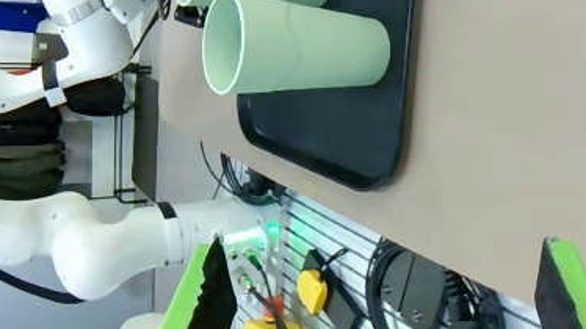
- To drag the cup across to the black tray seen at (342, 133), does it go up or down in the image?
= down
- I need to know whether the cup is too wide for fingers that open to 10 centimetres. Is it? Reply YES or NO.
= NO
